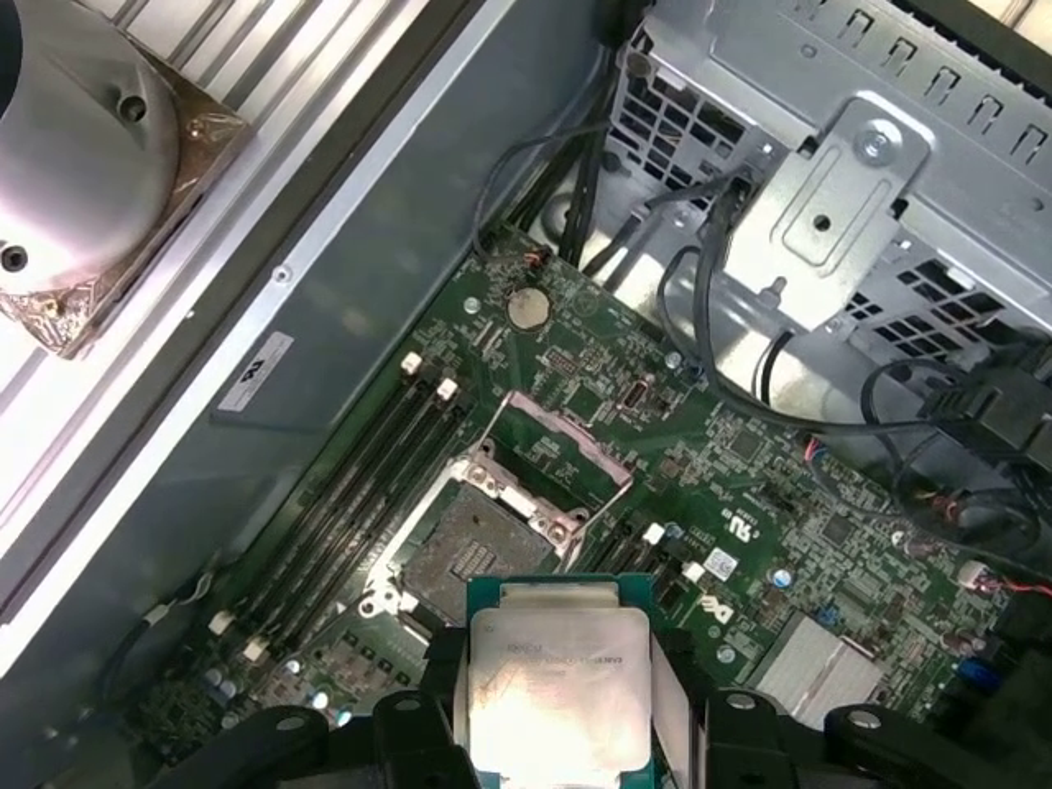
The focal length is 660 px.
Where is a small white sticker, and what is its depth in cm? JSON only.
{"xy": [257, 370], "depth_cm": 20.6}
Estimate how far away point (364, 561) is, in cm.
30.9
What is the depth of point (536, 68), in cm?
24.7
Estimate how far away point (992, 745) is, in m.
0.262
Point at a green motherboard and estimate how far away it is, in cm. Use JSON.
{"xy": [523, 369], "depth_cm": 31.6}
